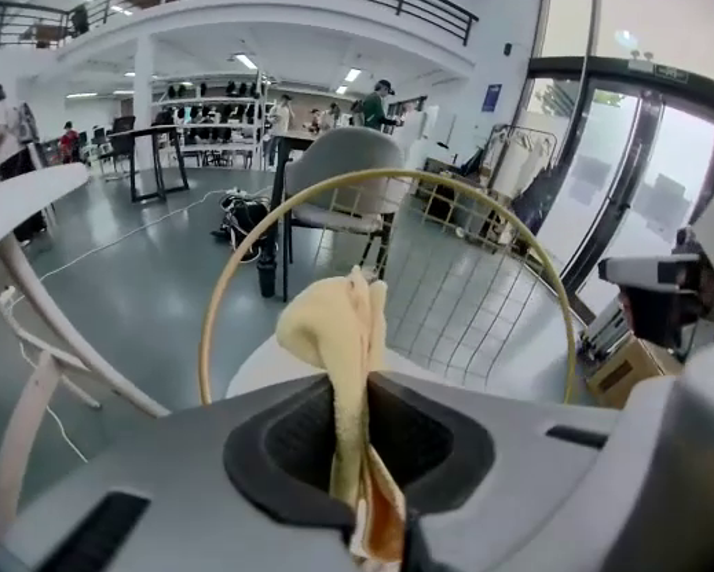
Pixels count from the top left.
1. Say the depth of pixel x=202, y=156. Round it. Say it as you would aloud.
two hundred eighty-one centimetres
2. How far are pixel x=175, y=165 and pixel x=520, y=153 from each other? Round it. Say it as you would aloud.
five hundred thirty-eight centimetres
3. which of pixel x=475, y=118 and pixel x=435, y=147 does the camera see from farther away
pixel x=435, y=147
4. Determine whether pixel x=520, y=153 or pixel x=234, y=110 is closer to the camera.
pixel x=520, y=153
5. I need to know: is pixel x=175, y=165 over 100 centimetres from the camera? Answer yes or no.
yes
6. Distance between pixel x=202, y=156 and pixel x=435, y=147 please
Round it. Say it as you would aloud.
four hundred fifteen centimetres
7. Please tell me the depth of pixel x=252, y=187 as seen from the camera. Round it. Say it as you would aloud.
two hundred sixteen centimetres
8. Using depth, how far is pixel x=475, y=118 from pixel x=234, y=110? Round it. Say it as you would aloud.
three hundred eighty-six centimetres
